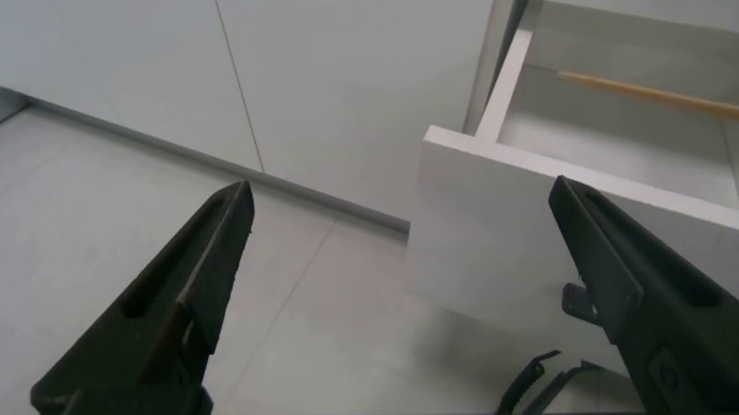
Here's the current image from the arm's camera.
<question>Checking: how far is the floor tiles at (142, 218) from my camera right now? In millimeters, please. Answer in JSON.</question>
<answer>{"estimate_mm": 885}</answer>
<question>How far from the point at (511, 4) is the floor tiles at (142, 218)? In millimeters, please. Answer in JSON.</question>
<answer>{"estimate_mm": 823}</answer>
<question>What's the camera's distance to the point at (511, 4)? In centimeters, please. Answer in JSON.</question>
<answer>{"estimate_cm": 43.7}</answer>
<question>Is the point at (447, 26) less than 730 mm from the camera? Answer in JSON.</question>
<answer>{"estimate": true}</answer>
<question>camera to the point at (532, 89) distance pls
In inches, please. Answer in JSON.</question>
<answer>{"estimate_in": 23.8}</answer>
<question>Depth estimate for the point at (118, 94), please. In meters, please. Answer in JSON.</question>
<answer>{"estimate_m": 0.834}</answer>
